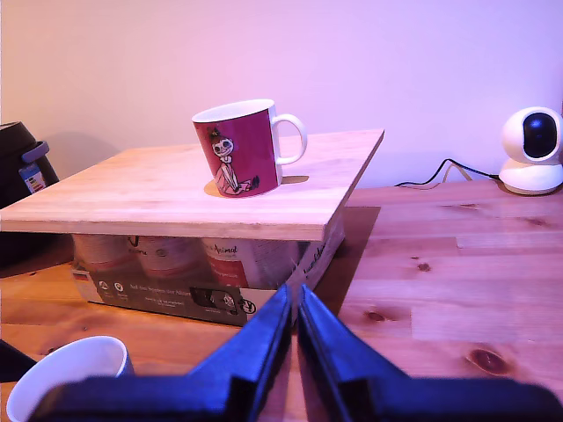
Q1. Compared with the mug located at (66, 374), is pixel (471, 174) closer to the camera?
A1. Nope.

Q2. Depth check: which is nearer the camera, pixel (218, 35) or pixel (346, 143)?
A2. Pixel (346, 143).

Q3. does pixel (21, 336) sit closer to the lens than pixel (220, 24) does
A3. Yep.

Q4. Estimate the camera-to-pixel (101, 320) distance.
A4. 0.503 m.

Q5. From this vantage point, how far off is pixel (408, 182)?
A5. 0.705 m.

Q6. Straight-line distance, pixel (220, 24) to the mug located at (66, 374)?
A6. 0.557 m.

